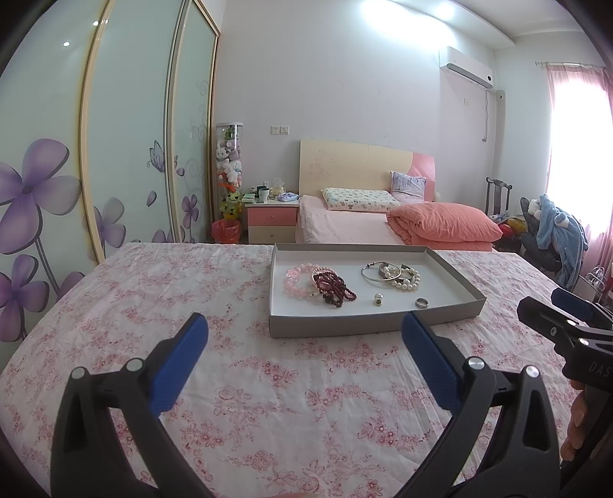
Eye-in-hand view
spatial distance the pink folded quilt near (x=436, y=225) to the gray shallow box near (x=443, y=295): 99.5 centimetres.
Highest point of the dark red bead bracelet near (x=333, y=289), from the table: 1.8 centimetres.
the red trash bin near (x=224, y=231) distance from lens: 190.3 centimetres.
